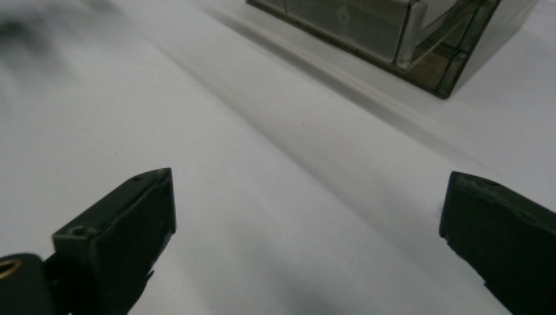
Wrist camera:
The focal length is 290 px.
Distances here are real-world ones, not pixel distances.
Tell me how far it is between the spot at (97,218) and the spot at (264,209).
Roughly 113 millimeters
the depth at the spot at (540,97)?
Roughly 202 millimeters
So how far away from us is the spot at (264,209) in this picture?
Roughly 168 millimeters
